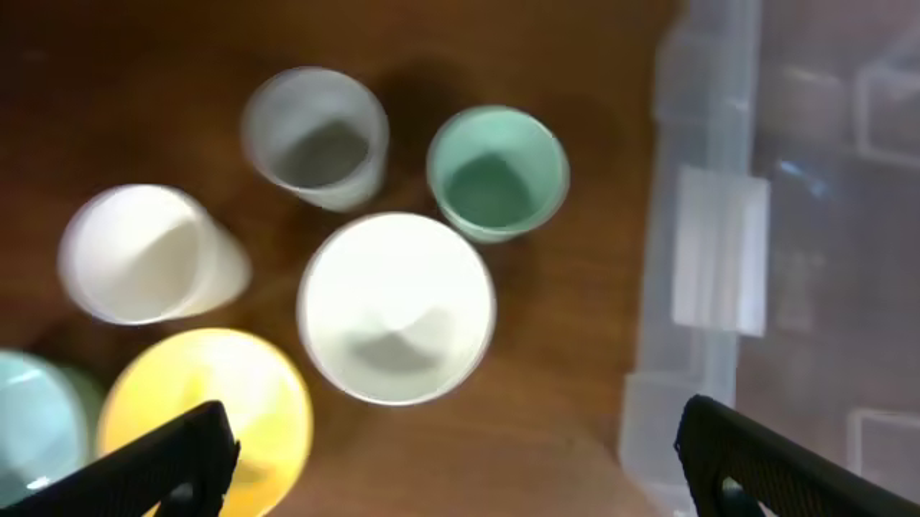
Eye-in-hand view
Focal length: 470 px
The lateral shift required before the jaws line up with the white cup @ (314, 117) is 100 millimeters left.
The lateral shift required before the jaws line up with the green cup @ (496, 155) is 25 millimeters right.
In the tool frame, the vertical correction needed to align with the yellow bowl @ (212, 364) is 132 millimeters down.
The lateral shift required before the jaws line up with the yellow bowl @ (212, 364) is 171 millimeters left.
